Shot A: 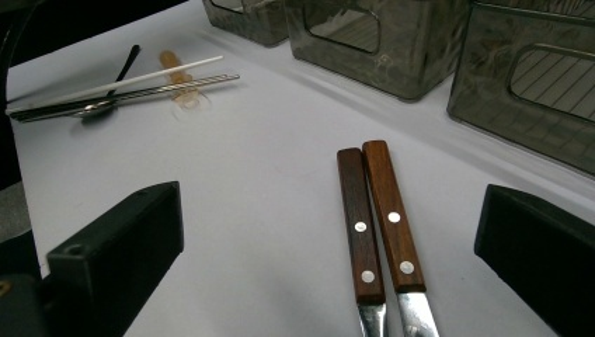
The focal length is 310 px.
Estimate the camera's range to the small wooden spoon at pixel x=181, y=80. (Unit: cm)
The distance from the camera to the small wooden spoon at pixel x=181, y=80 is 31.4 cm.
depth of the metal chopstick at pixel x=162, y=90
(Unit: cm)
The picture puts the metal chopstick at pixel x=162, y=90 at a depth of 29.7 cm.
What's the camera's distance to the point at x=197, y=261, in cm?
From where the picture was taken, the point at x=197, y=261 is about 16.9 cm away.
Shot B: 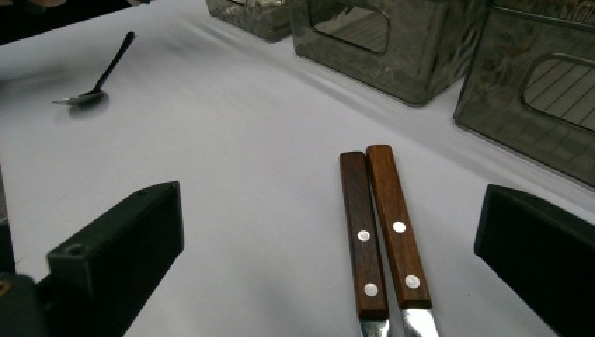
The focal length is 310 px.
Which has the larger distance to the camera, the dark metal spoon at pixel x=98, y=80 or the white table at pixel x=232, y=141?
Depth comparison of the dark metal spoon at pixel x=98, y=80 and the white table at pixel x=232, y=141: the farther is the dark metal spoon.
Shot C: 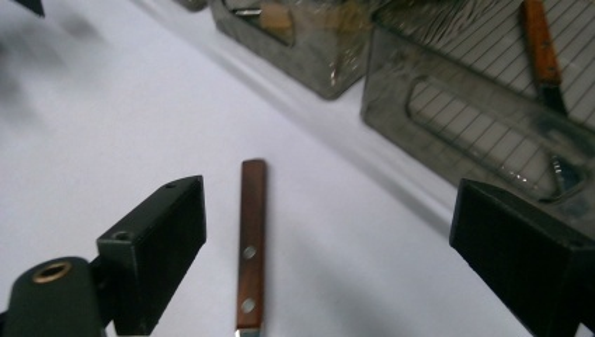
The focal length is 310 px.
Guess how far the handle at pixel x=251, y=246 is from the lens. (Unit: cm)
Seen from the camera, the handle at pixel x=251, y=246 lies at a depth of 16.3 cm.
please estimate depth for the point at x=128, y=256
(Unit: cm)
The z-distance from the camera to the point at x=128, y=256 is 6.1 cm.
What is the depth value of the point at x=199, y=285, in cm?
The scene depth at the point at x=199, y=285 is 16.4 cm.
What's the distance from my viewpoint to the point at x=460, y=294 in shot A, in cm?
From where the picture was taken, the point at x=460, y=294 in shot A is about 13.4 cm away.
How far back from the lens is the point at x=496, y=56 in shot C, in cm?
Looking through the camera, the point at x=496, y=56 in shot C is about 23.5 cm away.
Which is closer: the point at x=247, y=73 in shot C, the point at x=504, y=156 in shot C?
When the point at x=247, y=73 in shot C and the point at x=504, y=156 in shot C are compared by distance to the camera, the closer is the point at x=504, y=156 in shot C.
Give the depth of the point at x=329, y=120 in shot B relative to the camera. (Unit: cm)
From the look of it, the point at x=329, y=120 in shot B is 22.7 cm from the camera.
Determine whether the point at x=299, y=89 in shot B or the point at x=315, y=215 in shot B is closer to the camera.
Between the point at x=299, y=89 in shot B and the point at x=315, y=215 in shot B, the one closer to the camera is the point at x=315, y=215 in shot B.
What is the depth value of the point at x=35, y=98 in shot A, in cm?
The camera's distance to the point at x=35, y=98 in shot A comes out to 35.7 cm.
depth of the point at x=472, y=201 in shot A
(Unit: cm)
The point at x=472, y=201 in shot A appears at a camera distance of 16.5 cm.
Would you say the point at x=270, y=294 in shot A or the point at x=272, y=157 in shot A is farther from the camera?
Between the point at x=270, y=294 in shot A and the point at x=272, y=157 in shot A, the greater distance from the camera belongs to the point at x=272, y=157 in shot A.
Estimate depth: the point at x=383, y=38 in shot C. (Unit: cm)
Looking through the camera, the point at x=383, y=38 in shot C is about 15.1 cm away.
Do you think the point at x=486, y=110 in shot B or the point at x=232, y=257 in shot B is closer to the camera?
Of the point at x=486, y=110 in shot B and the point at x=232, y=257 in shot B, the lower depth value goes to the point at x=232, y=257 in shot B.
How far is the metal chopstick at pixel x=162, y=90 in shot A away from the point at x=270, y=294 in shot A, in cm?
As the crow flies, the metal chopstick at pixel x=162, y=90 in shot A to the point at x=270, y=294 in shot A is 23.4 cm.
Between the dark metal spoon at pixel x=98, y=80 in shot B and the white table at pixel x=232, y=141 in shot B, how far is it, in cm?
The 3D distance between the white table at pixel x=232, y=141 in shot B and the dark metal spoon at pixel x=98, y=80 in shot B comes to 19.0 cm.
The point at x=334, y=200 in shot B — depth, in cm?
The estimated depth of the point at x=334, y=200 in shot B from the camera is 17.6 cm.
